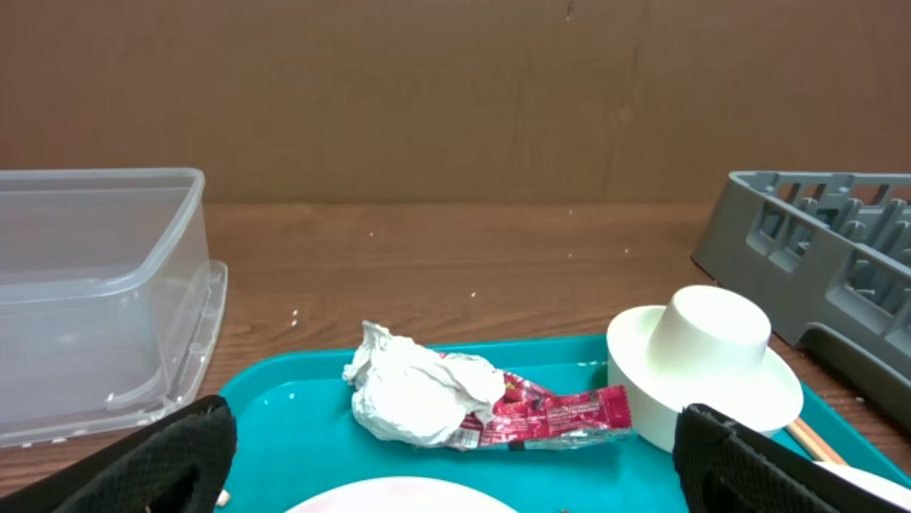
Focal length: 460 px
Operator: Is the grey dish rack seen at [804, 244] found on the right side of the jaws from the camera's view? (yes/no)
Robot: Yes.
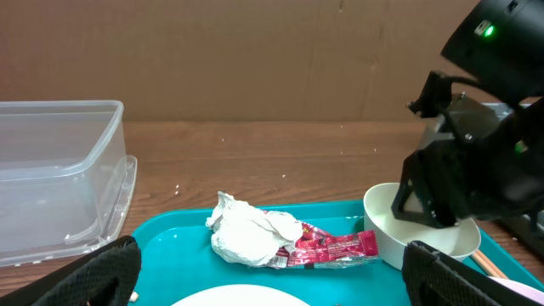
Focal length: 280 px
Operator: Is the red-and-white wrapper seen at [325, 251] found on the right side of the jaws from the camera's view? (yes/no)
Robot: Yes.
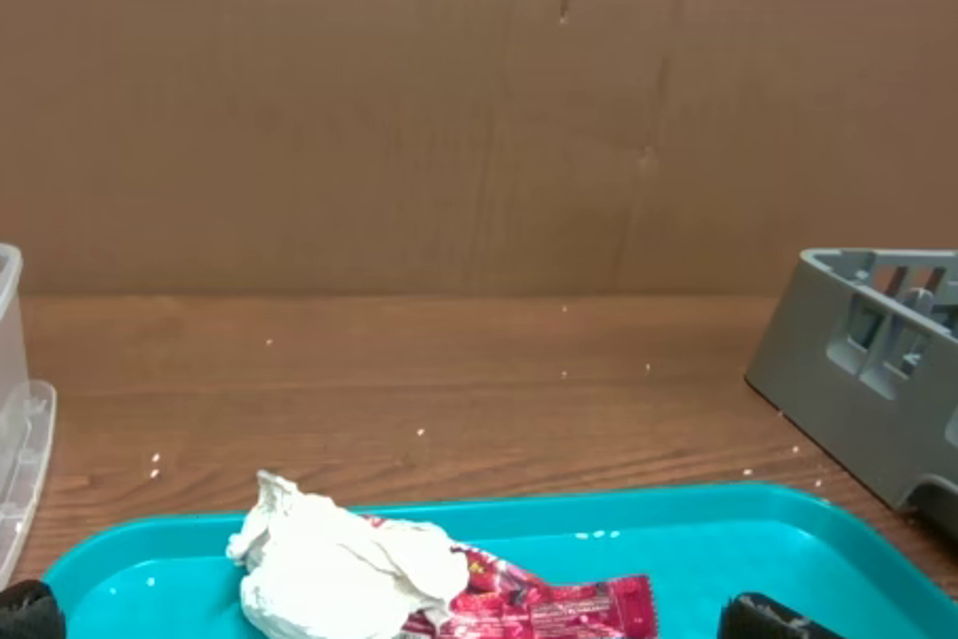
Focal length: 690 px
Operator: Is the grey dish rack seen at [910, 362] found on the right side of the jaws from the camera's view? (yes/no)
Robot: Yes.
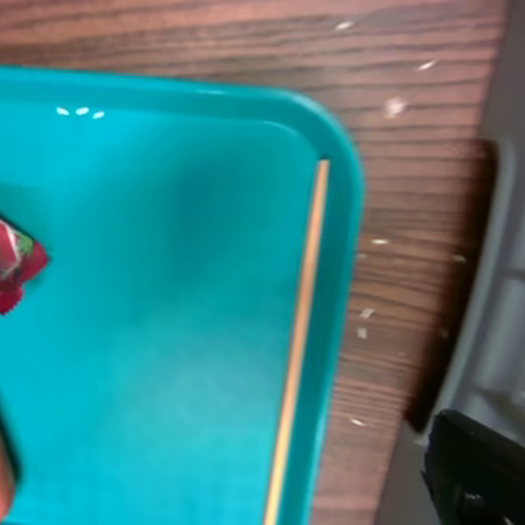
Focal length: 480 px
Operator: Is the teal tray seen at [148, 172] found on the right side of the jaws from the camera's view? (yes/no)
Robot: No.
